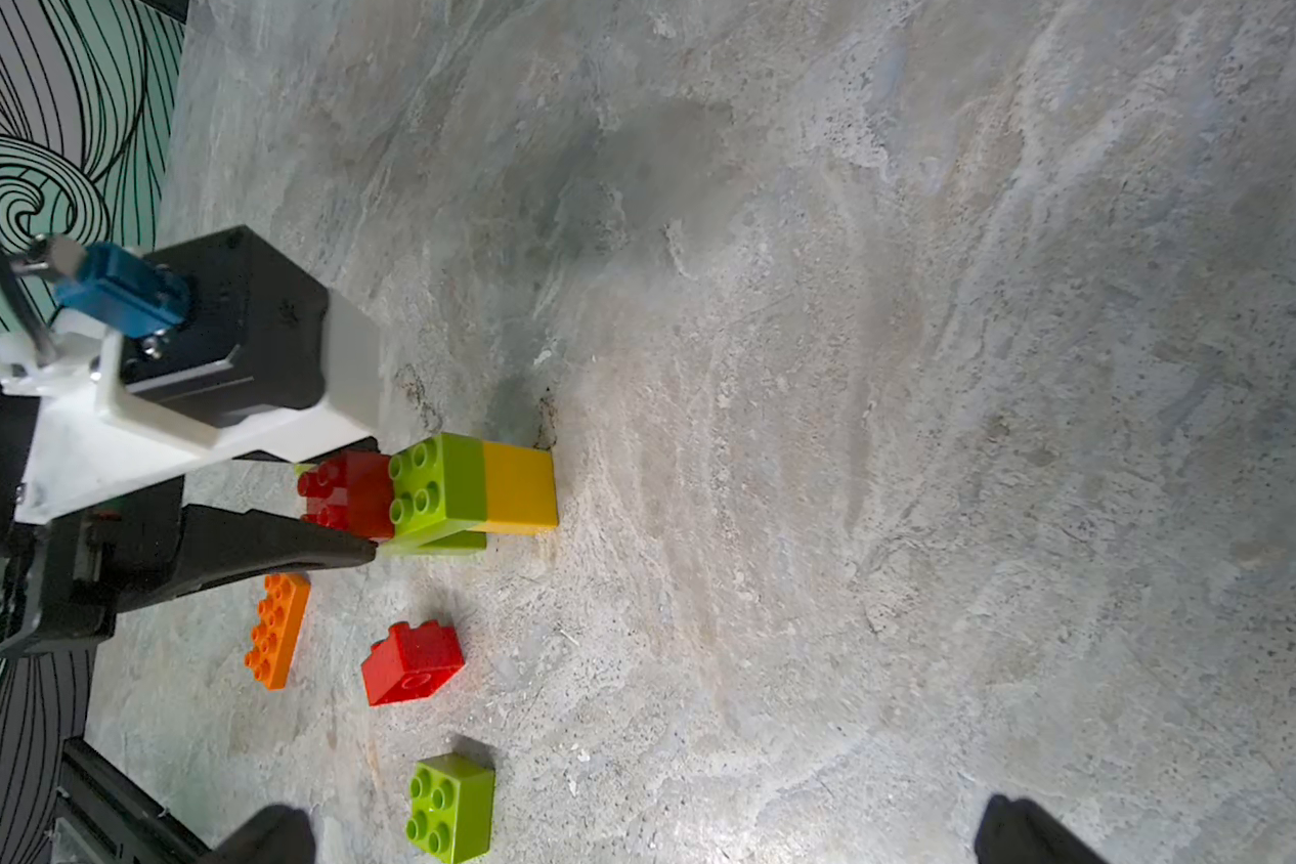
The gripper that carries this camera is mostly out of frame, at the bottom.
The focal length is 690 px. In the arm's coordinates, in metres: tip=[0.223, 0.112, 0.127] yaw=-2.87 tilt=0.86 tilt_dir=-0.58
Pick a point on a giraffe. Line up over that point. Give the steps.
Giraffe: at (471, 487)
Where the gripper would land: (911, 696)
Error right in the picture ≈ -0.147 m
Error up in the picture ≈ 0.060 m
Picture right, in the arm's axes = (cos(yaw), sin(yaw)) = (cos(-2.87), sin(-2.87)) = (-0.963, -0.268)
Picture up, in the arm's axes = (-sin(yaw), cos(yaw)) = (0.268, -0.963)
Move = error right × picture right + error up × picture up = -0.147 × (-0.963, -0.268) + 0.060 × (0.268, -0.963) = (0.158, -0.018) m
New position = tip + move = (0.223, 0.112) + (0.158, -0.018) = (0.381, 0.094) m
Distance to move = √(0.158² + (-0.018)²) = 0.159 m
Lined up to begin with (within 0.02 m)? 0.159 ≥ 0.02, so no
